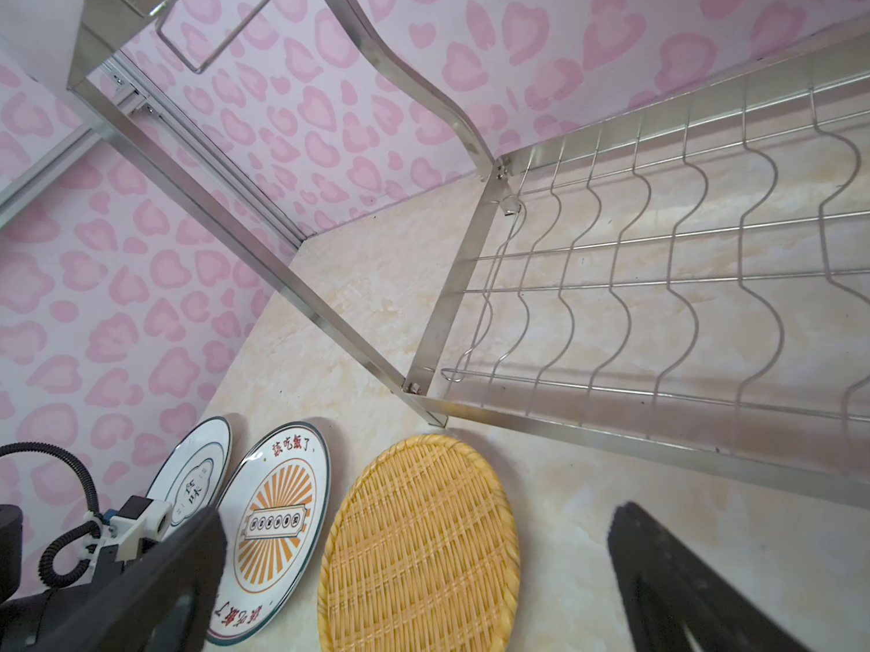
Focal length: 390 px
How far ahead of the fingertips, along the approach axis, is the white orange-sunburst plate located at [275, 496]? 24.8 cm.
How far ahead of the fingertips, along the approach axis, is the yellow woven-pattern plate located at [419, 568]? 12.0 cm.
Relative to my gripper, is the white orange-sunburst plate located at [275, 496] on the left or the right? Left.
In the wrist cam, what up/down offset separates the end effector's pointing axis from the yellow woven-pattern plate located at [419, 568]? Down 21.3 cm.
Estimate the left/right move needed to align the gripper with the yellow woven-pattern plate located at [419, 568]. Right 0.4 cm.
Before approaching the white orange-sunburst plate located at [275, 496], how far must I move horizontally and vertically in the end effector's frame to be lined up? Left 16.1 cm; down 29.8 cm.
